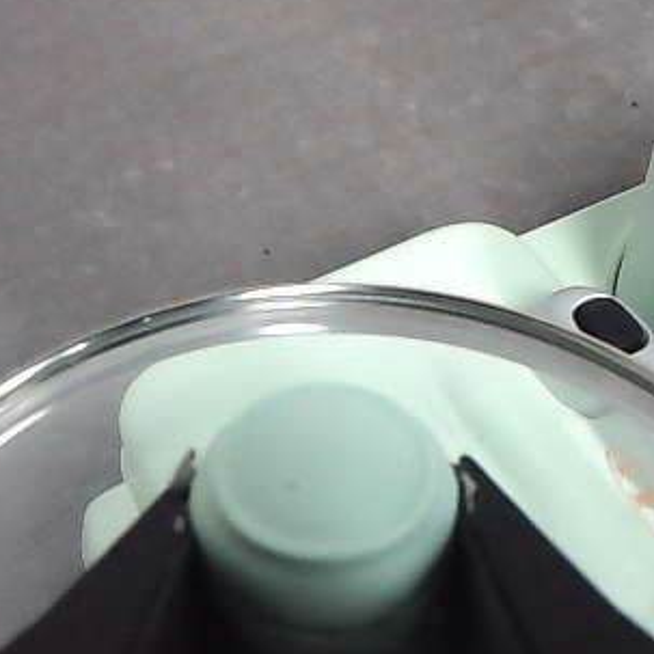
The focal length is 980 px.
- Confirm or deny: the mint-green knob near x=322, y=493 is wider than 0.01 m. Reply YES or NO.
- YES
- Distance of the mint-green knob near x=322, y=493 from the lens? No need to be exact.
- approx. 0.10 m
